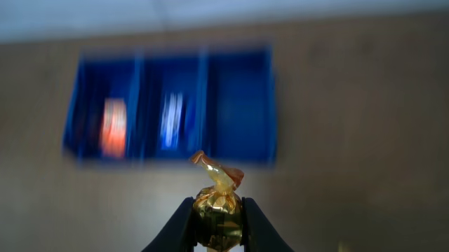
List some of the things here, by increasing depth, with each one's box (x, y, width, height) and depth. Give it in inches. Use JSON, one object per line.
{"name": "orange wrapped candy", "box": [100, 99, 26, 59], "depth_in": 14.3}
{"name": "blue compartment tray", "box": [63, 48, 213, 114], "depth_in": 15.3}

